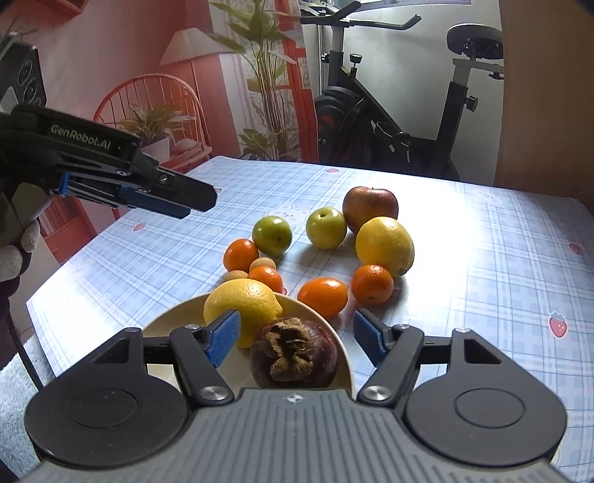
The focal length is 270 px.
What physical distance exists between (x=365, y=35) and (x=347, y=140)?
23.97 inches

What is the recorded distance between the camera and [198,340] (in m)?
0.092

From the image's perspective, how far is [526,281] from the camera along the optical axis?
22.2 cm

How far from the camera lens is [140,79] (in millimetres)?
708

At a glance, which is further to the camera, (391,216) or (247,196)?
(247,196)

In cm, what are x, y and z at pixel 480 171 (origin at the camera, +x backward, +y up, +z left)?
(-105.8, 34.7, -87.4)

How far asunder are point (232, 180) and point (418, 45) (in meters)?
1.111

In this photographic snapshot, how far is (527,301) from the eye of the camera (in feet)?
0.670

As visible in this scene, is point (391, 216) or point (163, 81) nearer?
point (391, 216)

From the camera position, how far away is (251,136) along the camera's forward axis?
41.78 inches

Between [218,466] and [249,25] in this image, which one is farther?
[249,25]

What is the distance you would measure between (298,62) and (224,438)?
1265mm

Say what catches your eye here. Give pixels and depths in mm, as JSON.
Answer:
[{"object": "red apple", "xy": [370, 208], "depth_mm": 296}, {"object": "red chair", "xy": [149, 97], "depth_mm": 757}, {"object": "lemon", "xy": [243, 301], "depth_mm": 206}, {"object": "cream plate", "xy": [178, 316], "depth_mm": 234}, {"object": "dark mangosteen", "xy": [293, 353], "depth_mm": 139}, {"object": "blue checked cloth", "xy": [483, 260], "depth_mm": 263}]

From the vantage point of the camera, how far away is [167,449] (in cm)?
3.7

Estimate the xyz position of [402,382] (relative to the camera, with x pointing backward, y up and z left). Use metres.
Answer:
(-0.061, -0.035, -0.028)

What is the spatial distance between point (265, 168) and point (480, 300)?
1.565 feet

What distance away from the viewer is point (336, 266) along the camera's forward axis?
0.302 metres

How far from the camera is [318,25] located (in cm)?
123.1
